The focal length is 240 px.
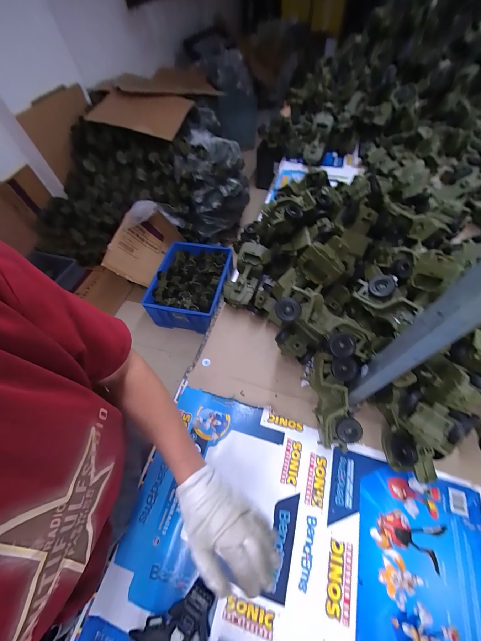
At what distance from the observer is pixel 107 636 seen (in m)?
0.369

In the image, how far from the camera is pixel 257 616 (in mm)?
373

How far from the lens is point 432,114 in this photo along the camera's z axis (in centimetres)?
109.3

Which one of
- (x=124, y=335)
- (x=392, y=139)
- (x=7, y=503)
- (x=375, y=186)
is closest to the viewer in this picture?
(x=7, y=503)

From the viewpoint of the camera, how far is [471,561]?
39.1cm

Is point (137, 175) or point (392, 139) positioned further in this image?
point (137, 175)

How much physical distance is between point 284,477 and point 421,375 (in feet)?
1.064

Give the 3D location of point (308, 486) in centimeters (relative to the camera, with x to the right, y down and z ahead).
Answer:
(13.0, 31.6, 45.6)

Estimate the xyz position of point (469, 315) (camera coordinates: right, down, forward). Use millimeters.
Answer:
(210, -5, 220)

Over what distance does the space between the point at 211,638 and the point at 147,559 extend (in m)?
0.143

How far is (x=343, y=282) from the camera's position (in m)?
0.541

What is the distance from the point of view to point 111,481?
29.9 cm

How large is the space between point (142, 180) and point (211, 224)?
0.497 metres

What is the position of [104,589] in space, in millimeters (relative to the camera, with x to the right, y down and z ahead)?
(-223, 443, 395)

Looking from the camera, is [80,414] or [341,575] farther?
[341,575]

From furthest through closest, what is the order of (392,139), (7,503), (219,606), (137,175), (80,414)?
(137,175)
(392,139)
(219,606)
(80,414)
(7,503)

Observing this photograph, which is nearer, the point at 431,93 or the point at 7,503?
the point at 7,503

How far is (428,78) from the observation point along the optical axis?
1068mm

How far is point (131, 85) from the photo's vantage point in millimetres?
1750

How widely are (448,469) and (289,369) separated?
35.0 cm

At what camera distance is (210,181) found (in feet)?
4.588

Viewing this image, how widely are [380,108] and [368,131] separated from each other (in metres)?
0.082

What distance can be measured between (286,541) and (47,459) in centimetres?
42.4
